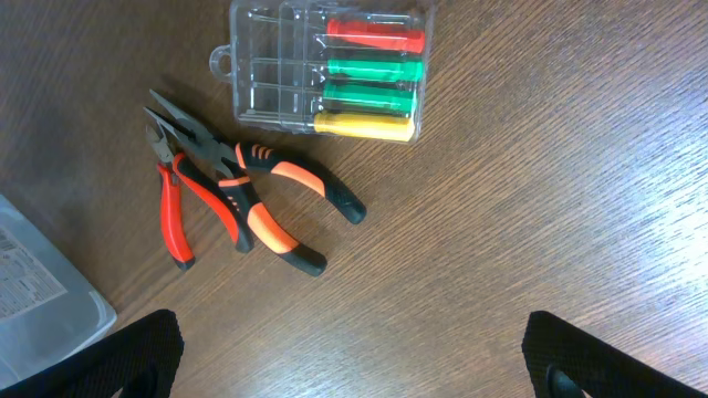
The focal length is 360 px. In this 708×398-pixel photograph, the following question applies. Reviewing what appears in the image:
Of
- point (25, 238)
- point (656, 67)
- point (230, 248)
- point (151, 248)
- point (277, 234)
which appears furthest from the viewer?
point (25, 238)

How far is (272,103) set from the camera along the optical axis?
0.22 meters

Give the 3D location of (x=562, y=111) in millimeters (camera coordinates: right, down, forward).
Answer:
(110, -45, 185)

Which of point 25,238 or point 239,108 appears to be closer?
point 239,108

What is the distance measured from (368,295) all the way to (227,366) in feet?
0.50

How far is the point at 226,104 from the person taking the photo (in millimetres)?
237

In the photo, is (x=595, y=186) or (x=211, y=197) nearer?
(x=595, y=186)

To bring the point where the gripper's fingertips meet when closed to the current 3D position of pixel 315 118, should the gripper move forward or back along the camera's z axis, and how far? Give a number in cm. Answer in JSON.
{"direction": "forward", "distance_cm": 10.8}

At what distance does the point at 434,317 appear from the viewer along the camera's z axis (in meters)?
0.24

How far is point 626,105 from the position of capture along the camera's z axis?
177mm

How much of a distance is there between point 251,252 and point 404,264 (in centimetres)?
11.2

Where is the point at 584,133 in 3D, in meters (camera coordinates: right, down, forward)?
(0.122, -0.034, 0.185)

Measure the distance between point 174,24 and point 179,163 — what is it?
0.09 meters

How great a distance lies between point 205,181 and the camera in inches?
9.69

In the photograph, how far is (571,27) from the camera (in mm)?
174

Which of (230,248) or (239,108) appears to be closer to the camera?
(239,108)

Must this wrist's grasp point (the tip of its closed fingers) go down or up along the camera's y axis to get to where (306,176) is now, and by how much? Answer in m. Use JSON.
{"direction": "up", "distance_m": 0.048}

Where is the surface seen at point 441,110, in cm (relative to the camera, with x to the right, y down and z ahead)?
(5.1, -4.9, 20.1)

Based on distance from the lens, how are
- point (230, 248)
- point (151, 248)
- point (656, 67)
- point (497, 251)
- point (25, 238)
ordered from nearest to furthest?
point (656, 67) < point (497, 251) < point (230, 248) < point (151, 248) < point (25, 238)

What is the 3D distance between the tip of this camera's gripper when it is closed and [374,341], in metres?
0.18

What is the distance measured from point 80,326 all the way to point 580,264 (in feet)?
1.25

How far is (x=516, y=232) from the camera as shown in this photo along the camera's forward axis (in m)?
0.21

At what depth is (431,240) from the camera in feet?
0.73

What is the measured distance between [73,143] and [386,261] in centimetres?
26.4

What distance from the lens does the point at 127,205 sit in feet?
0.94

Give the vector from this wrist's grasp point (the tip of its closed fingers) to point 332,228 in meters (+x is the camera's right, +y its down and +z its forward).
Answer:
(-0.012, -0.014, 0.146)

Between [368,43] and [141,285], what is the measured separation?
0.27 metres
